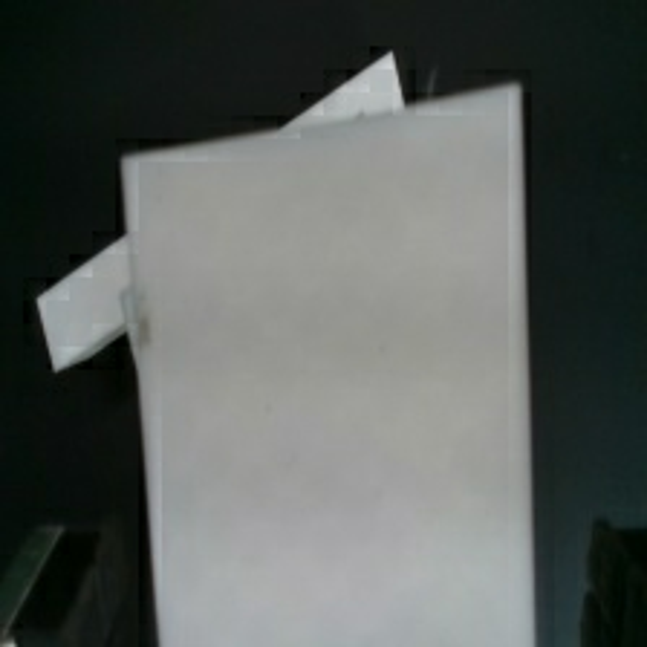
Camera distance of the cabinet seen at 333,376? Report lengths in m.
0.067 meters
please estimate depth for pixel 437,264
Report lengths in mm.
65 millimeters
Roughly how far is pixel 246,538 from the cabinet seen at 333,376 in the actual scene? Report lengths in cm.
1.9 centimeters
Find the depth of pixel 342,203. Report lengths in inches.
2.6 inches
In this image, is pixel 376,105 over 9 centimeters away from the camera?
Yes
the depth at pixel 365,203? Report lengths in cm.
6.5 centimeters
